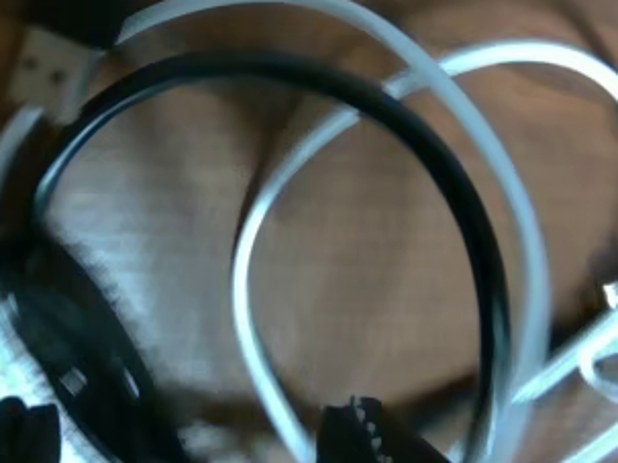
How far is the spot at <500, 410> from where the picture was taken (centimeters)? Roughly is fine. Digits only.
17
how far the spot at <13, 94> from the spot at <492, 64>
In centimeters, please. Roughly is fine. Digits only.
9
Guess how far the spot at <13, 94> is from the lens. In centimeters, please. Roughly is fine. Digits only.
10
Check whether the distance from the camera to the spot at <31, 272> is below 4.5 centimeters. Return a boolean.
False
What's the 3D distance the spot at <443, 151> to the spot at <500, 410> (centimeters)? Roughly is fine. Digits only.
7
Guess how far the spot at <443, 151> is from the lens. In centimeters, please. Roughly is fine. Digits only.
13
